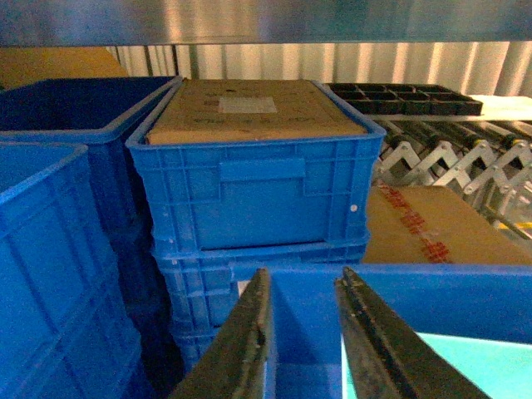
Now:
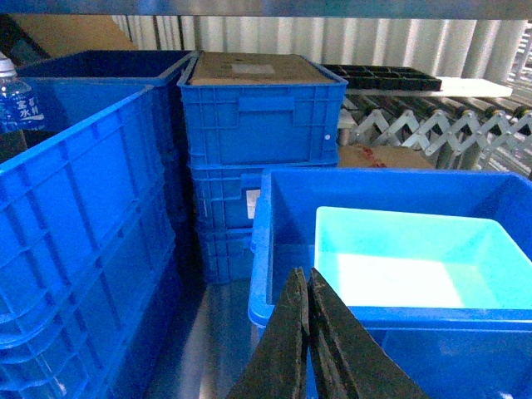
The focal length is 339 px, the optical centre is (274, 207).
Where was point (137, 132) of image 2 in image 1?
[54, 230]
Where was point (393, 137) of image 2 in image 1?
[425, 174]
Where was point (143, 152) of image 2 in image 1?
[70, 254]
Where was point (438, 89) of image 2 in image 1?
[478, 113]
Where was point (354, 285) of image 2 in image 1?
out of view
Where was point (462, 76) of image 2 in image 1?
[497, 90]
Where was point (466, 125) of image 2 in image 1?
[517, 157]
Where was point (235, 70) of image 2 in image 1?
[223, 107]
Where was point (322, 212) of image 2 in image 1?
hidden
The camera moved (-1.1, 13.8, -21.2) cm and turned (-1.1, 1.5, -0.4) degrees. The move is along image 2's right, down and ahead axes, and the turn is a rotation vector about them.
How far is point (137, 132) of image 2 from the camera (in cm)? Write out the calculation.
In image 1: (54, 230)
Lens distortion: small
With the camera's turn undone = (54, 230) rotated by (1.1, -1.5, 0.4) degrees = (41, 222)
Parallax in x = 41 - 137 = -96 px
Pixels from centre = 41 - 274 = -233 px
Depth = (focal length × move right - pixels from centre × move ahead) / parallax = (339 × (-1.1) - (-233) × (-21.2)) / (-96) = (-372.9 - 4939.6) / (-96) = -5312.5 / (-96) = 55.3 cm
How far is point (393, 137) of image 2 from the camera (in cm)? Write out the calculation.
In image 1: (425, 174)
Lens distortion: small
With the camera's turn undone = (425, 174) rotated by (1.1, -1.5, 0.4) degrees = (415, 169)
Parallax in y = 169 - 137 = 32 px
Pixels from centre = 169 - 207 = -38 px
Depth = (focal length × move down - pixels from centre × move ahead) / parallax = (339 × 13.8 - (-38) × (-21.2)) / 32 = (4678.2 - 805.6) / 32 = 3872.6 / 32 = 121.0 cm
